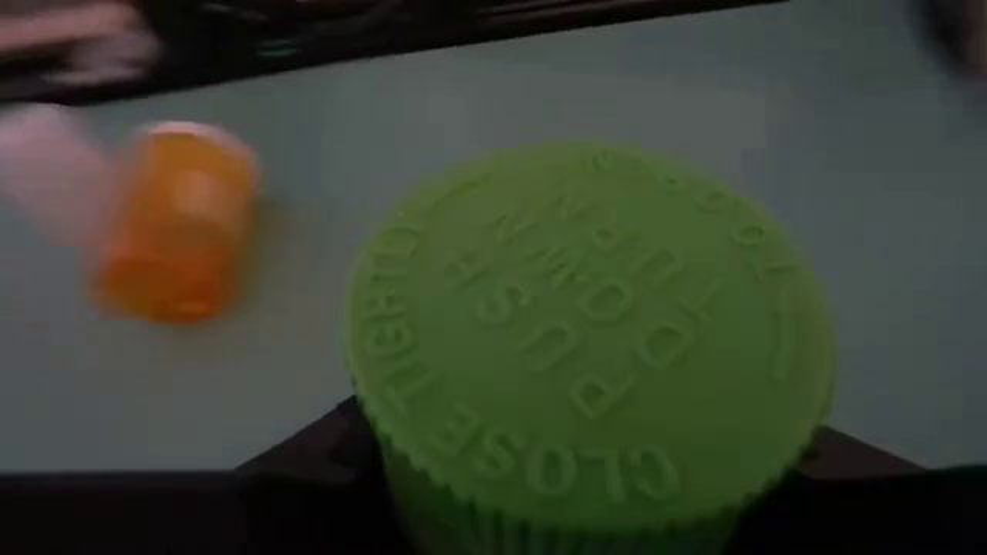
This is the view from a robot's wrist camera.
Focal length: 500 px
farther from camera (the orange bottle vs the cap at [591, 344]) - the orange bottle
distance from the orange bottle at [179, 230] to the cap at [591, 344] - 17.5 cm
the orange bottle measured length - 7.9 cm
